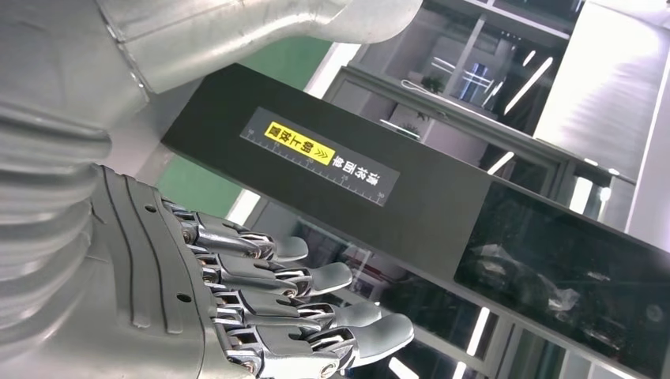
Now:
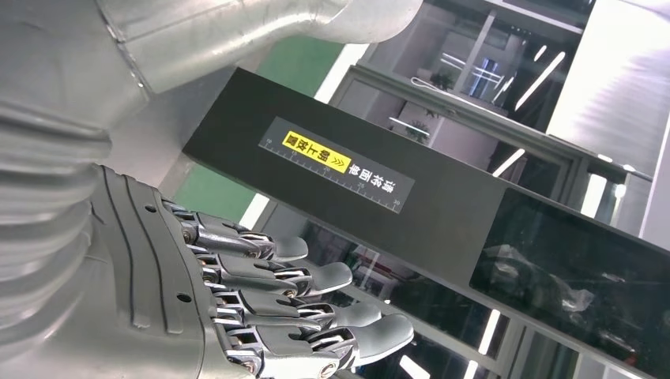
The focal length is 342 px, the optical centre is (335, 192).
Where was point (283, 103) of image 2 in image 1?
[266, 94]
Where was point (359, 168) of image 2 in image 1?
[343, 160]
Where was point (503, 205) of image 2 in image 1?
[489, 199]
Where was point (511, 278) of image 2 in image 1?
[498, 277]
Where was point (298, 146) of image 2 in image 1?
[281, 137]
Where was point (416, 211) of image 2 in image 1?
[401, 204]
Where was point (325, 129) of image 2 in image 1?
[309, 120]
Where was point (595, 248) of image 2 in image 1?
[581, 243]
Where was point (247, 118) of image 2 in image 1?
[229, 108]
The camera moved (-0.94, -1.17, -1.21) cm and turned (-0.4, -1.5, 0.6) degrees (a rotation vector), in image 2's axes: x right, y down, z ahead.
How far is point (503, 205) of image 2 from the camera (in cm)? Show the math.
Match in image 1: (489, 199)
Lens distortion: small
Corrected for the turn = (489, 199) rotated by (0.4, 1.5, -0.6) degrees = (500, 195)
Parallax in y = 195 - 205 = -10 px
Pixels from centre = 195 - 192 = 3 px
Depth = (focal length * move down - pixels from centre * move ahead) / parallax = (342 * (-1.17) - 3 * (-1.21)) / (-10) = (-400.14 - (-3.63)) / (-10) = -396.51 / (-10) = 39.7 cm
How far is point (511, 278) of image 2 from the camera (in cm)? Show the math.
Match in image 1: (498, 277)
Lens distortion: small
Corrected for the turn = (498, 277) rotated by (0.4, 1.5, -0.6) degrees = (510, 274)
Parallax in y = 274 - 278 = -4 px, too small to triangulate
Depth ~ 37.7 cm
